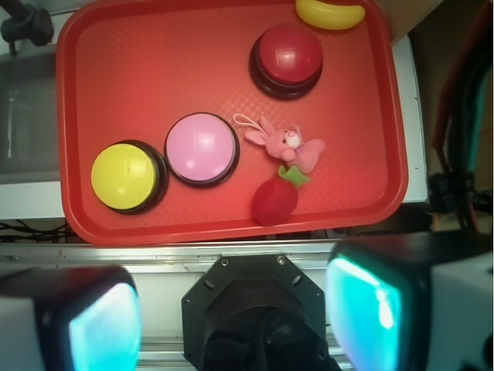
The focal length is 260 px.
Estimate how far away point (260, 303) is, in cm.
20.7
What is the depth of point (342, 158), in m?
0.31
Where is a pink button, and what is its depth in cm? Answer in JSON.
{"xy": [201, 149], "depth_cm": 26.9}
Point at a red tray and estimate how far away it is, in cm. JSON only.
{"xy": [140, 69], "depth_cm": 30.4}
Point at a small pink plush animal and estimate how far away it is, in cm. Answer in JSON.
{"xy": [285, 144], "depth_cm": 27.2}
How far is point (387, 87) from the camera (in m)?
0.30
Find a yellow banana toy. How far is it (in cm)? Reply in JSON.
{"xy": [331, 12], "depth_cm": 29.0}
